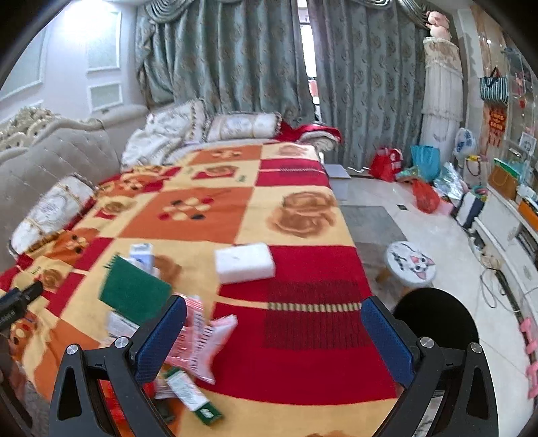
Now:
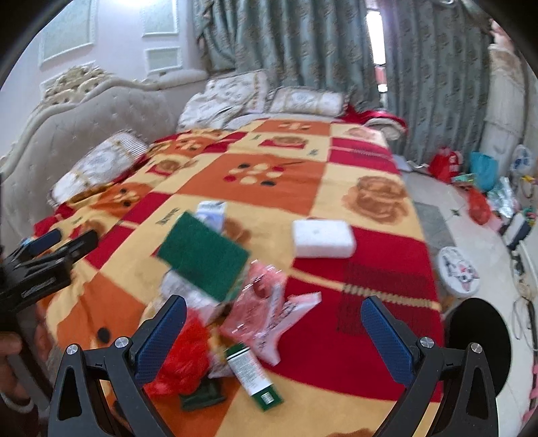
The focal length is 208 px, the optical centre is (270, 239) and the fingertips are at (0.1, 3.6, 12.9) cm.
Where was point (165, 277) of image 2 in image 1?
[110, 317]
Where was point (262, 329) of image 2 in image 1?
[191, 353]
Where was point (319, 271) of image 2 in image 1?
[244, 294]
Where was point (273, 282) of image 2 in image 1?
[194, 310]
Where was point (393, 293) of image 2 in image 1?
[318, 303]
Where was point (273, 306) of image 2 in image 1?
[197, 331]
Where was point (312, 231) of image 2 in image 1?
[232, 258]
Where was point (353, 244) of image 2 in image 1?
[272, 264]
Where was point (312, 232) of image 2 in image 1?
[232, 259]
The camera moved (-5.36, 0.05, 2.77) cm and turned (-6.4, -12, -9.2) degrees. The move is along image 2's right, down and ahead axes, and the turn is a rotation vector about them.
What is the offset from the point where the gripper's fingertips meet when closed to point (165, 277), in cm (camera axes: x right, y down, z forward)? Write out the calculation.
In image 1: (110, 317)
Lens distortion: too large to triangulate
Depth ~ 21.5 cm
Right of the camera ~ -12.0 cm
Down from the camera ~ 4.5 cm
From the fingertips = (right, down, depth) - fingertips = (-12.0, 4.5, 21.5) - (0.1, 3.6, 12.9) = (-12.1, 0.9, 8.6) cm
Between the fingers? no
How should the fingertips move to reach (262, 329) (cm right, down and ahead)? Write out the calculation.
In image 1: (191, 353)
Lens distortion: too large to triangulate
Depth ~ 19.9 cm
Right of the camera ~ -0.8 cm
Down from the camera ~ 9.3 cm
From the fingertips = (right, down, depth) - fingertips = (-0.8, 9.3, 19.9) - (0.1, 3.6, 12.9) = (-0.9, 5.7, 7.0) cm
Between the fingers? no
